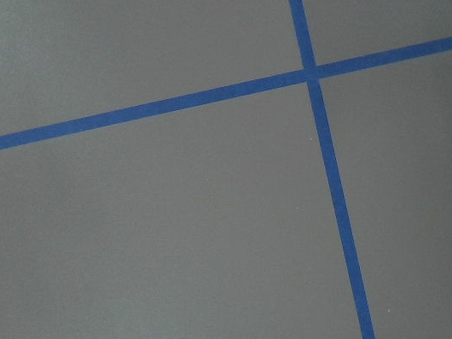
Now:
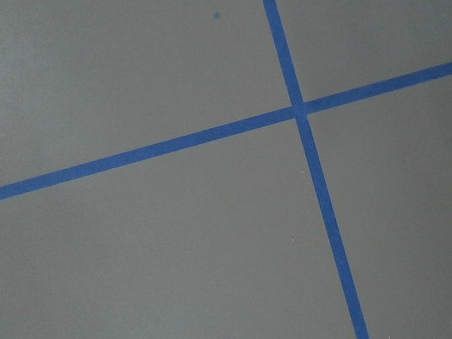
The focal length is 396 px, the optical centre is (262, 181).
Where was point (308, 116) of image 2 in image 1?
[320, 81]
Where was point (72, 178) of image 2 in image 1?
[70, 133]
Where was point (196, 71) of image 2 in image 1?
[205, 26]
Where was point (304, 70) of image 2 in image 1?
[318, 31]
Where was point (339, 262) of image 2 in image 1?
[342, 234]
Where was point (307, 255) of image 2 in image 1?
[311, 225]
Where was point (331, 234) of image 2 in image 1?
[336, 204]
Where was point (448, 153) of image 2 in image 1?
out of view
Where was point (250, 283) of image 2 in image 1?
[251, 251]
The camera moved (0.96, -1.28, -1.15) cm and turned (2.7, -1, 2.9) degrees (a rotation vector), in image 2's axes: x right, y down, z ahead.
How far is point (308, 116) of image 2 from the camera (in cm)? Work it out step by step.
Match in image 1: (320, 81)
Lens distortion: small
Corrected for the turn = (320, 81) rotated by (-2.7, 1, -2.9) degrees = (322, 97)
Disparity in y = 97 - 116 = -19 px
Pixels from centre = 97 - 181 = -84 px
Depth = (focal length · move down - pixels from centre · move ahead) / disparity = (396 · (-1.28) - (-84) · (-1.15)) / (-19) = (-506.88 - 96.6) / (-19) = -603.48 / (-19) = 31.8 cm
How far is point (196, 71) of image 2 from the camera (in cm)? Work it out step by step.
Match in image 1: (205, 26)
Lens distortion: small
Corrected for the turn = (205, 26) rotated by (-2.7, 1, -2.9) degrees = (206, 50)
Disparity in y = 50 - 71 = -21 px
Pixels from centre = 50 - 181 = -131 px
Depth = (focal length · move down - pixels from centre · move ahead) / disparity = (396 · (-1.28) - (-131) · (-1.15)) / (-21) = (-506.88 - 150.65) / (-21) = -657.53 / (-21) = 31.3 cm
